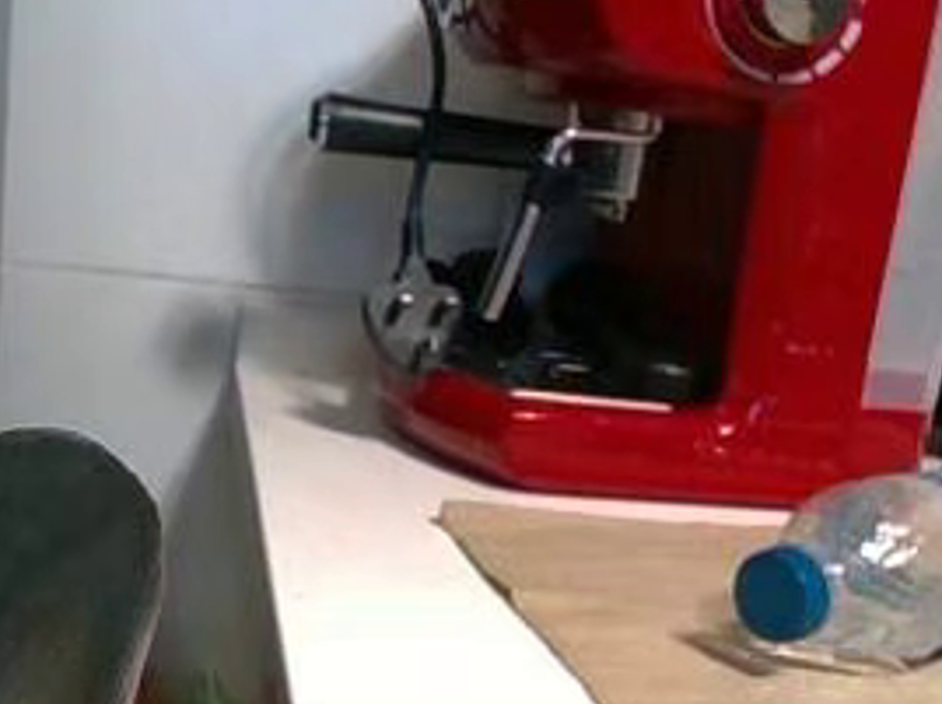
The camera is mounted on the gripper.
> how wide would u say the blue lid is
2.9 centimeters
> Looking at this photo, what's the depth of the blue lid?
42.9 centimeters
